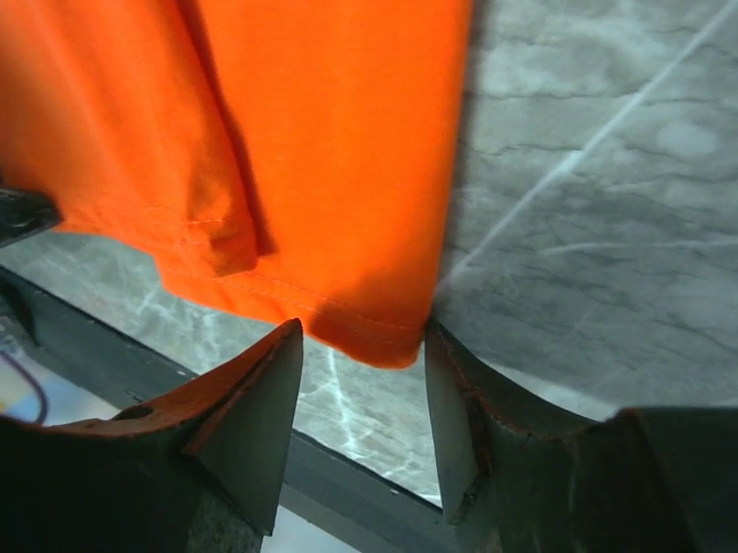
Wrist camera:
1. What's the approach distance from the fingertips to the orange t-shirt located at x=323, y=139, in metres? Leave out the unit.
0.019
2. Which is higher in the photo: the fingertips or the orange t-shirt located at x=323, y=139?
The orange t-shirt located at x=323, y=139.
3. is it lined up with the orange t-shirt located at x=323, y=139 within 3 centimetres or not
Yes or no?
No.
